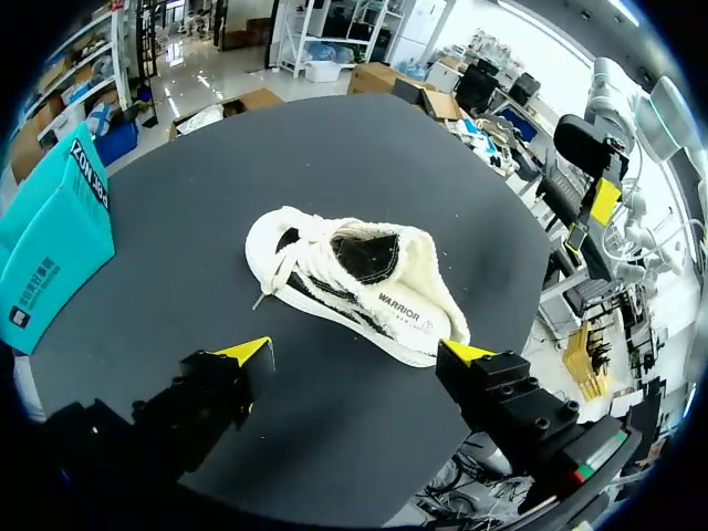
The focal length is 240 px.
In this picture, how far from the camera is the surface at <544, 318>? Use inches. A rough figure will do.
51
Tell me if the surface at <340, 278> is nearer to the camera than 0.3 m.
yes
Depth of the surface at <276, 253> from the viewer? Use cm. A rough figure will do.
21
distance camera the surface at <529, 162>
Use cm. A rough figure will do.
117
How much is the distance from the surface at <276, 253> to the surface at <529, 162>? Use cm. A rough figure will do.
172
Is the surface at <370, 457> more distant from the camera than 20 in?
no
